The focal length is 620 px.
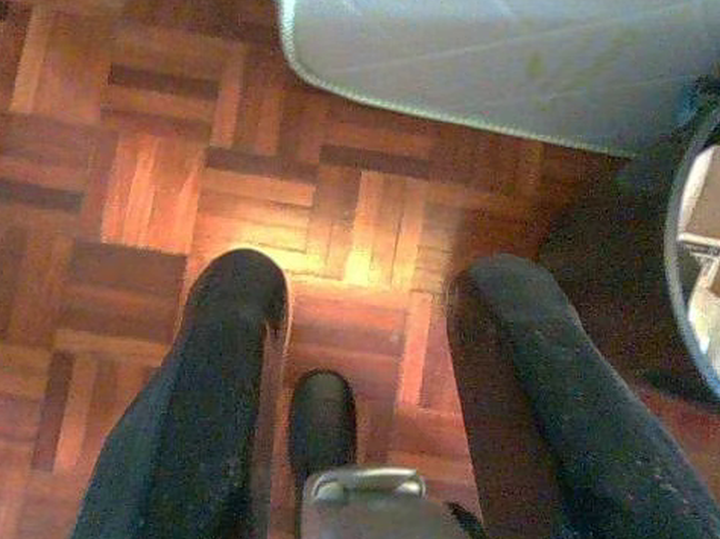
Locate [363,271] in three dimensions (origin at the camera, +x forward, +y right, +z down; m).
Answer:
(0.692, 0.003, 0.001)

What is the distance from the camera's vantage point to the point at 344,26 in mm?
517

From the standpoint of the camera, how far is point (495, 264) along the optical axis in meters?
0.099

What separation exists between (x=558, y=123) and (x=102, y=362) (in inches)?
21.64

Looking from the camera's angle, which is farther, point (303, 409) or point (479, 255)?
point (479, 255)

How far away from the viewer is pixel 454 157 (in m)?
0.709

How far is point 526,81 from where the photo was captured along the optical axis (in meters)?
0.570

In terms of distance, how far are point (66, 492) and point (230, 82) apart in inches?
18.85

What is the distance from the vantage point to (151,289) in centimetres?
66.5

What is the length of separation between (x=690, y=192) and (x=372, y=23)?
0.999 feet

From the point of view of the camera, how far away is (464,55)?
1.753 ft

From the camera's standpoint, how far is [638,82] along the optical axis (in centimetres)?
54.0

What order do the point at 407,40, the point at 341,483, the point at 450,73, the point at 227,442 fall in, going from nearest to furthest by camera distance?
1. the point at 227,442
2. the point at 341,483
3. the point at 407,40
4. the point at 450,73

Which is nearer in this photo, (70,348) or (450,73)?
(450,73)

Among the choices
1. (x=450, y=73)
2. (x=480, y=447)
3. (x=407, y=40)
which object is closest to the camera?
(x=480, y=447)

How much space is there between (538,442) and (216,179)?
650 millimetres

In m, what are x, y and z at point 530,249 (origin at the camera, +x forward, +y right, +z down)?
(0.712, 0.193, -0.023)

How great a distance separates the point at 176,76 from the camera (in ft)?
2.243

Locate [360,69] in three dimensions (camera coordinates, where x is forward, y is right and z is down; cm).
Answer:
(60.3, 0.0, -19.7)

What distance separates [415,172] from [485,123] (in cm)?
9.4

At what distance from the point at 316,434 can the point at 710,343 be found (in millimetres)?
360

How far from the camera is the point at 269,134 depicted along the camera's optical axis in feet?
2.264

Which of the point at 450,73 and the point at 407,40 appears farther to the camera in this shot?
the point at 450,73
